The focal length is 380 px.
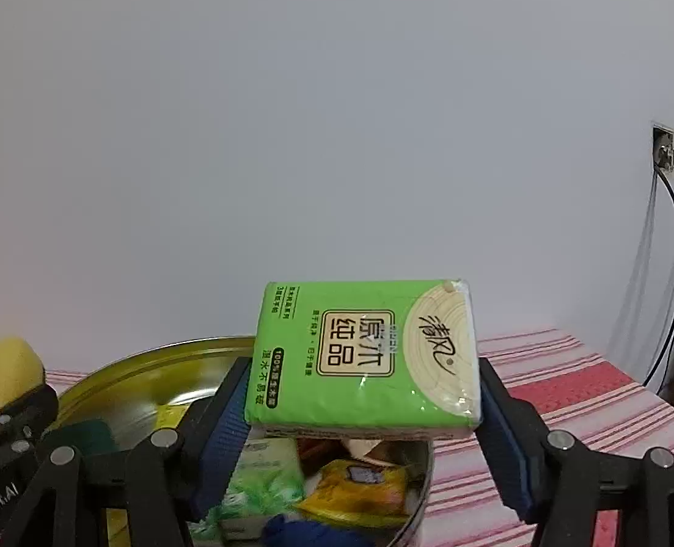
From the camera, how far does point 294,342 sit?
0.343ft

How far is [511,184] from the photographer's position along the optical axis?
1.122 feet

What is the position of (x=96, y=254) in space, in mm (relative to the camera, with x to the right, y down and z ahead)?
(-237, -16, 317)

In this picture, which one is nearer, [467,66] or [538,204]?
[467,66]

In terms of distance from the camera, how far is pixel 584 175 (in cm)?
35.0

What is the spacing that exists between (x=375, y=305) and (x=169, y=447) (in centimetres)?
6.7

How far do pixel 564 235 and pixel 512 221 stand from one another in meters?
0.079

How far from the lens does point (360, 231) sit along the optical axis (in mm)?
338

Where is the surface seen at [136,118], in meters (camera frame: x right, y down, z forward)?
(-0.183, -0.137, 0.285)

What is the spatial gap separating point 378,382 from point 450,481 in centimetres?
17.4

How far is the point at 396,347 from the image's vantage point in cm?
9.9

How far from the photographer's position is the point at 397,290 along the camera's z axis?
0.109 meters

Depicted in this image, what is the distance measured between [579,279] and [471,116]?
0.785 ft

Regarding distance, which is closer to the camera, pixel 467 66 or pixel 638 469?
pixel 638 469

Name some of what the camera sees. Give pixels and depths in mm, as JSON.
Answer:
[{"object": "green tissue pack", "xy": [365, 355], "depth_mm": 99}, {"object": "plain white wall", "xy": [356, 90], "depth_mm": 300}]

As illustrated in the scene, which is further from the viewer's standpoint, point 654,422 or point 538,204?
point 538,204

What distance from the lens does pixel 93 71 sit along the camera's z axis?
265 mm

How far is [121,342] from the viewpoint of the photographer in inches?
13.53
